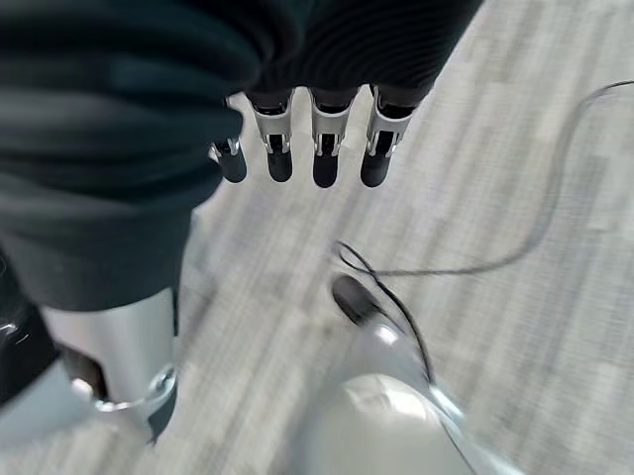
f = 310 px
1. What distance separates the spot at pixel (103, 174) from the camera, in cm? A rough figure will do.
The camera is 5 centimeters from the spot at pixel (103, 174).
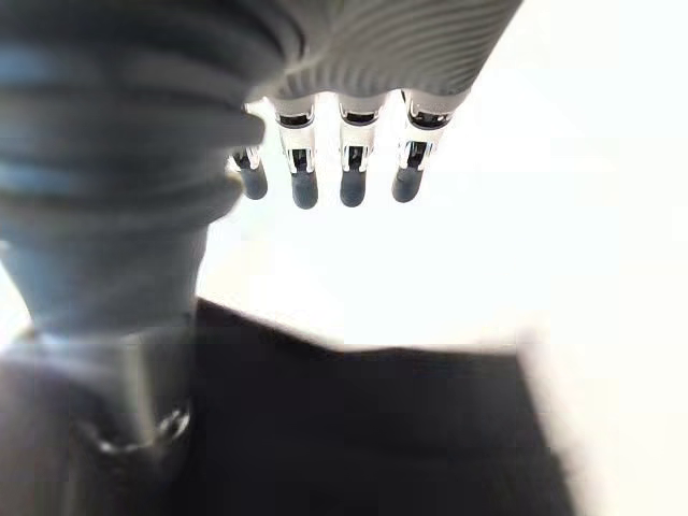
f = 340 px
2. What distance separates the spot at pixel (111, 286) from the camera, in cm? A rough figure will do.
The camera is 6 centimeters from the spot at pixel (111, 286).
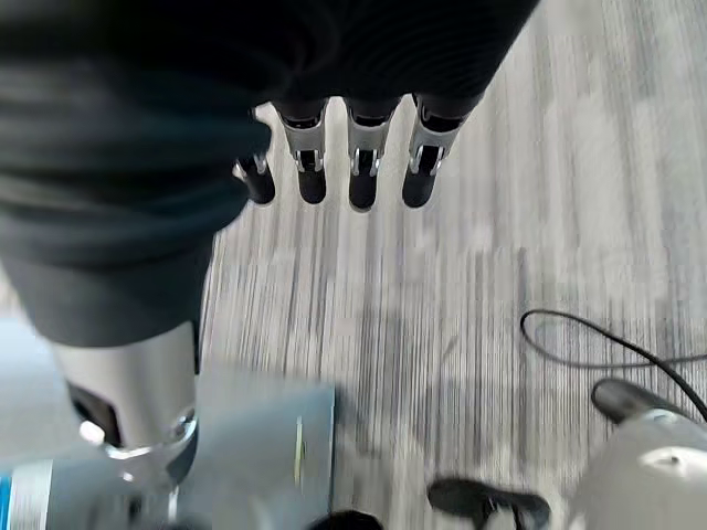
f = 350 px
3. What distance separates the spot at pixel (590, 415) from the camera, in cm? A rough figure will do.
The camera is 53 centimeters from the spot at pixel (590, 415).
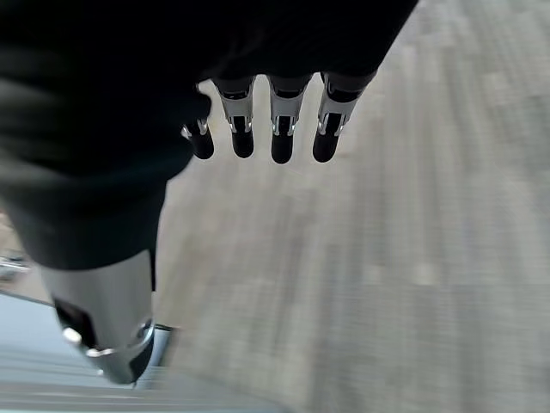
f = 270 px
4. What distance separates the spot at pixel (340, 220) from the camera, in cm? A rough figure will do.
The camera is 75 centimeters from the spot at pixel (340, 220).
